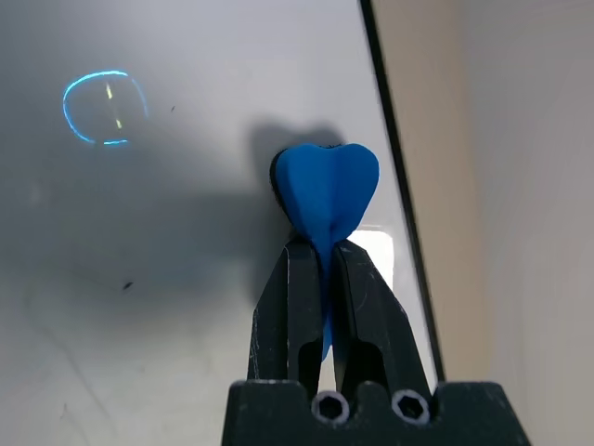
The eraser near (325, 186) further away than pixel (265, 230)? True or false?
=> false
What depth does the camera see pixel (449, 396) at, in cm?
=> 6.3 centimeters
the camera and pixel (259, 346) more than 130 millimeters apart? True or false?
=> false
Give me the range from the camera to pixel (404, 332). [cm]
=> 8.1 centimeters
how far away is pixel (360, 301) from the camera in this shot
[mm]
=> 87 millimeters
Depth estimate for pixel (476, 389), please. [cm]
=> 6.5 centimeters
